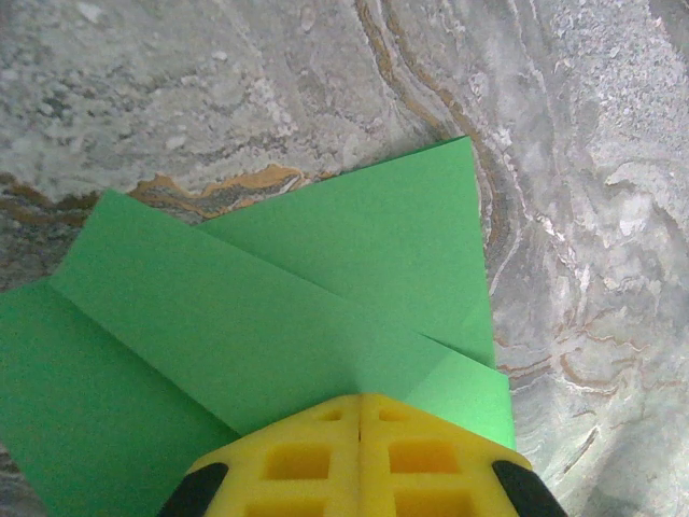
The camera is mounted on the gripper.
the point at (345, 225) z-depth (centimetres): 8.2
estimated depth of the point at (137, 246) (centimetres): 6.0
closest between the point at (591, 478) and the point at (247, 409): point at (247, 409)
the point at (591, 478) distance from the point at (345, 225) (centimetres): 16.7
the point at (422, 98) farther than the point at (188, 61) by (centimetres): 2.6
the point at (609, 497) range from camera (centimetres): 18.8
